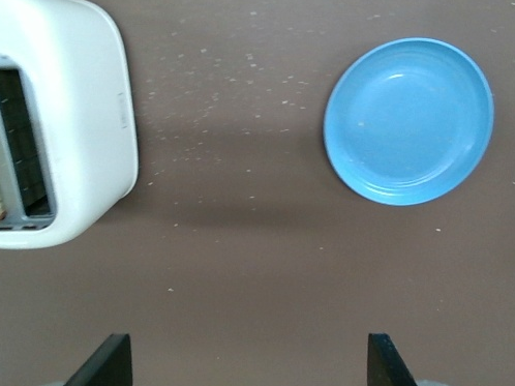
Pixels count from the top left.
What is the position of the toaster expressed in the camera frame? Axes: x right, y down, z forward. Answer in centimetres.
(-18.4, -10.5, 30.9)
